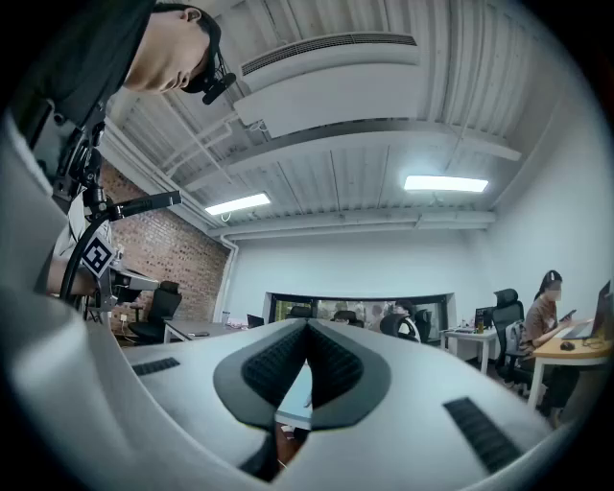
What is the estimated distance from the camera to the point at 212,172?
1609mm

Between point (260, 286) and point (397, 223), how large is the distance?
2.69 meters

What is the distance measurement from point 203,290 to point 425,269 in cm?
418.6

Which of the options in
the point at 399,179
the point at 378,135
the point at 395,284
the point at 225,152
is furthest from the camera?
the point at 395,284

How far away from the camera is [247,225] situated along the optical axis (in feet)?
8.51

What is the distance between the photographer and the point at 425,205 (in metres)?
2.17

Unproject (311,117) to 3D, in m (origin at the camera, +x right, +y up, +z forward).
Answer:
(0.036, 1.101, 1.019)

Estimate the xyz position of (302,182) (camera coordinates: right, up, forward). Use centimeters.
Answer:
(-6.7, 94.1, 210.3)

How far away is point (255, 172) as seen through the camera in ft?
6.37

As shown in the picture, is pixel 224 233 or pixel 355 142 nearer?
pixel 355 142

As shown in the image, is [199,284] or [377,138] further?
[199,284]

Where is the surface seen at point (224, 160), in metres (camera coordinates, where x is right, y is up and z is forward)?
(-1.098, 1.124, 1.631)

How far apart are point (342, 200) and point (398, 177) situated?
972 mm

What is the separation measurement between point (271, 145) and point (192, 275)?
264.6cm

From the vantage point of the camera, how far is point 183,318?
198.8 cm

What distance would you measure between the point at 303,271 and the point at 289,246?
621 mm

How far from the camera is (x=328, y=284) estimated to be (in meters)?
2.46

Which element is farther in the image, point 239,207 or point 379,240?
point 379,240

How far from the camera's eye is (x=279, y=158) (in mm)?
1439

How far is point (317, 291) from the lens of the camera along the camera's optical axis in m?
2.46

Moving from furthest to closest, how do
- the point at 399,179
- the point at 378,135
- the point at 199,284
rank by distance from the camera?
the point at 199,284, the point at 399,179, the point at 378,135

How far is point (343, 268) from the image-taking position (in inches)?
98.27

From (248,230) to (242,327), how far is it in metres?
1.64
